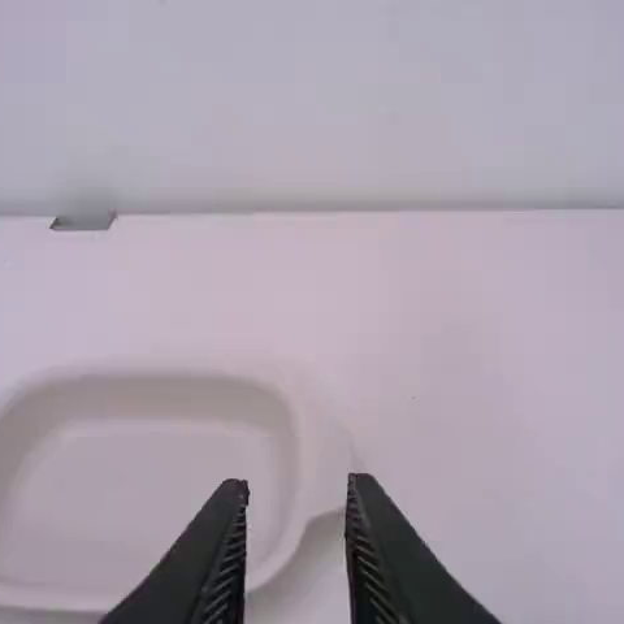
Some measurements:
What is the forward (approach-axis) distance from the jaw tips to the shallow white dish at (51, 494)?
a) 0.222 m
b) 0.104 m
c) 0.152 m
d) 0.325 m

c

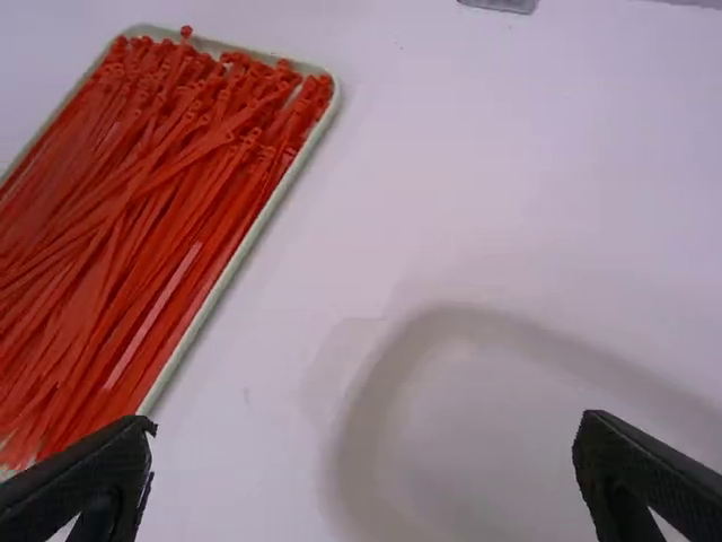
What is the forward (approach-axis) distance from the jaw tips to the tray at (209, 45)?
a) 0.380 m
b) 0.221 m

a

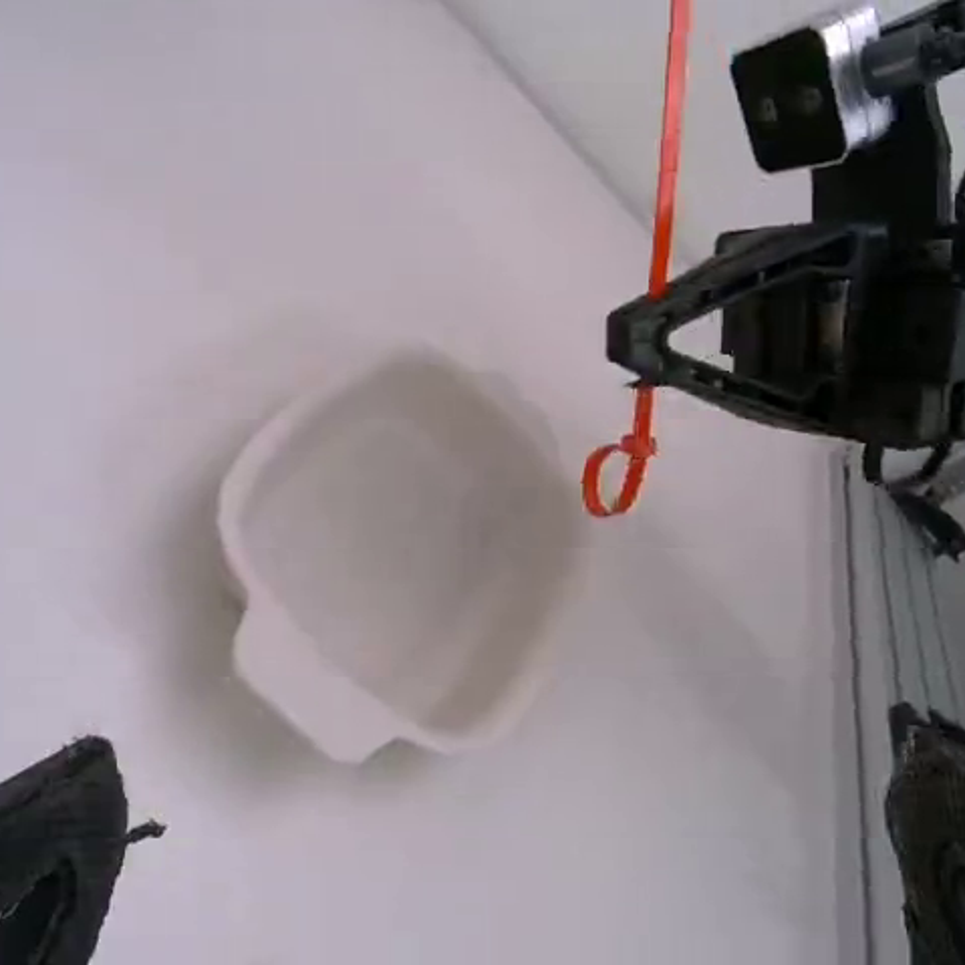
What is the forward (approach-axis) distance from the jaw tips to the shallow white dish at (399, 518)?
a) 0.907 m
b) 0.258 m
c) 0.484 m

b

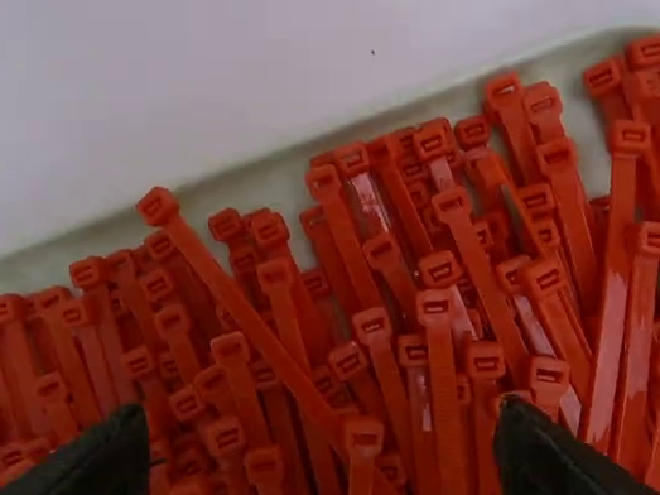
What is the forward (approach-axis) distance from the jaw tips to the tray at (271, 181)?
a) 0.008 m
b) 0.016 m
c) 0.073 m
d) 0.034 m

c

